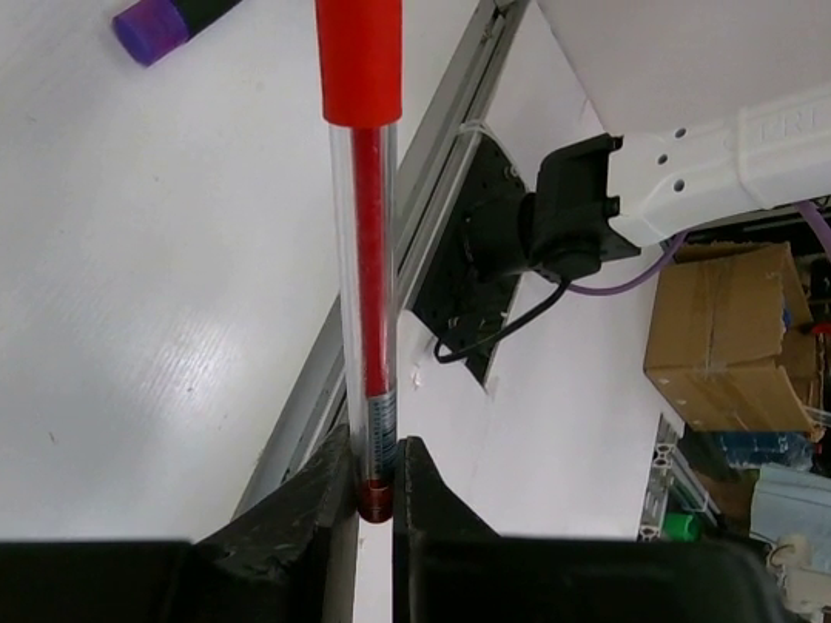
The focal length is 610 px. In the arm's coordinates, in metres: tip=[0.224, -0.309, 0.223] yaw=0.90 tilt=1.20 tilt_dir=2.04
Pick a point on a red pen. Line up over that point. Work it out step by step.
Red pen: at (367, 310)
Spot straight below the gripper: (76, 443)
Error right in the picture ≈ -0.040 m (measured in the arm's xy plane; from this camera angle, the point appears right of the landing spot)
Error up in the picture ≈ 0.020 m
Picture right, in the arm's axes = (cos(yaw), sin(yaw)) = (cos(0.90), sin(0.90)) = (0.622, 0.783)
Picture up, in the arm's axes = (-sin(yaw), cos(yaw)) = (-0.783, 0.622)
Move = error right * picture right + error up * picture up = -0.040 * (0.622, 0.783) + 0.020 * (-0.783, 0.622) = (-0.041, -0.019) m
Goal = tip + move = (0.224, -0.309) + (-0.041, -0.019) = (0.183, -0.328) m
Length of the move = sqrt((-0.041)^2 + (-0.019)^2) = 0.045 m
Lined up already (within 0.02 m)? 0.045 >= 0.02, so no
